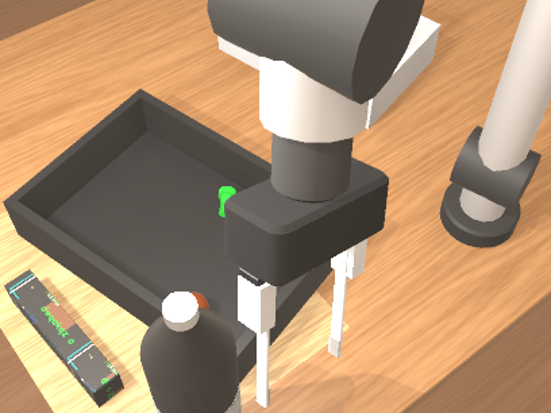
Question: 310 mm — is the spot at (331, 204) closer than that to the camera?
(A) No
(B) Yes
Answer: A

Question: Does the camera see the bottle at (195, 385) at a greater distance than the spot at (247, 100)?
(A) No
(B) Yes
Answer: A

Question: depth of the box at (65, 338)
(A) 928 mm
(B) 1494 mm
Answer: A

Question: Calculate the distance from the box at (65, 338) to the bottle at (195, 385).
(A) 127 mm
(B) 304 mm
(C) 196 mm
Answer: B

